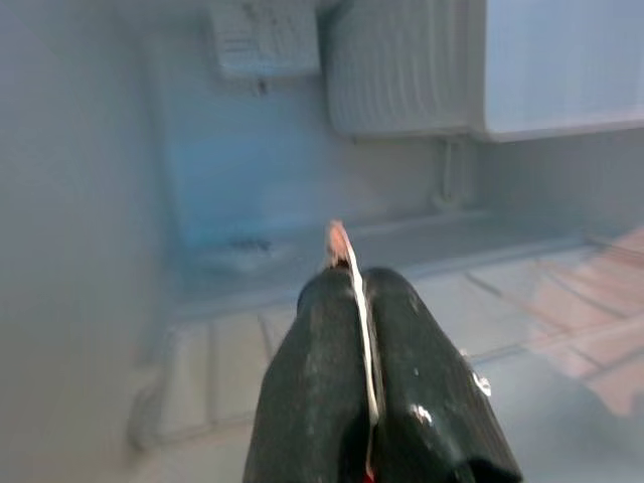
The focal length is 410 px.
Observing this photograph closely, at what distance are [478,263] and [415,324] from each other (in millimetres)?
274

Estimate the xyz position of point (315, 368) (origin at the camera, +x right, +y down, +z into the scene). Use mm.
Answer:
(-1, 19, 61)

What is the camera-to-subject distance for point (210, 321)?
0.269 meters

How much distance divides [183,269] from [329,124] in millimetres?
188

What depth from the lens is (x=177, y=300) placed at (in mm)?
302

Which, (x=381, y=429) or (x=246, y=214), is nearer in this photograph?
(x=381, y=429)

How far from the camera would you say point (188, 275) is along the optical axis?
0.336 metres

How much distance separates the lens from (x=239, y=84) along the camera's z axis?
36.1 centimetres

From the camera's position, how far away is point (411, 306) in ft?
0.239

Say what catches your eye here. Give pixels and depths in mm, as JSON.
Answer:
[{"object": "label", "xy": [263, 39], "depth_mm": 312}]

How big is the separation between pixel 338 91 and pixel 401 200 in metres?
0.130

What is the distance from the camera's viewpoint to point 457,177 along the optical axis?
1.407 feet

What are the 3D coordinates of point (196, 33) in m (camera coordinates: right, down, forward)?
(-0.106, -0.173, 0.340)

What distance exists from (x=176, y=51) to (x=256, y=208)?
15.0 cm

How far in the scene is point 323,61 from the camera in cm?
37.0

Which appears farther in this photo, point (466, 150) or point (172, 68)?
point (466, 150)

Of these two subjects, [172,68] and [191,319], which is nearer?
[191,319]

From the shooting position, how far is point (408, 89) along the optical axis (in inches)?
9.76
